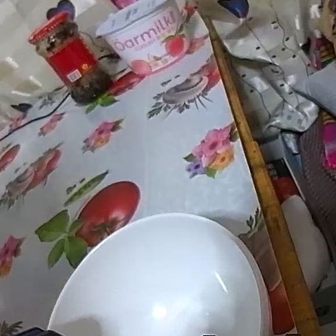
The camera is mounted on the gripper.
Does the spot at (309, 73) lie farther from the camera than the spot at (21, 314)? (yes/no)
Answer:
yes
how far away is the spot at (253, 102) from the camera in this shot
Answer:
Somewhere near 61.4 centimeters.
Camera distance of the spot at (53, 132)?
Answer:
Looks like 51.1 centimeters.
How much distance separates the camera from the spot at (189, 327)?
Answer:
Maybe 15.3 centimeters.
please estimate depth for the spot at (7, 197)
Answer:
It's about 44.9 centimeters away.
How far into the scene is the spot at (181, 137), counting from the camera?
Answer:
Its depth is about 32.0 centimeters.
